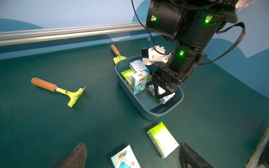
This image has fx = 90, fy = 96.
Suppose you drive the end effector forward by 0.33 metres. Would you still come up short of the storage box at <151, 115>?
nope
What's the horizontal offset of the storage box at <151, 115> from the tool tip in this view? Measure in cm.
5.3 centimetres to the right, approximately.
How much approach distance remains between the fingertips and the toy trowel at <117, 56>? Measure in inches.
About 15.5 inches along the axis.
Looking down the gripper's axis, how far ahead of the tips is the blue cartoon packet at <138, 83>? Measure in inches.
It's 9.1 inches.
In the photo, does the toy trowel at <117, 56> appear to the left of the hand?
yep
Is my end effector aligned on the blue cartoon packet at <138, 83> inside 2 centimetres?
nope
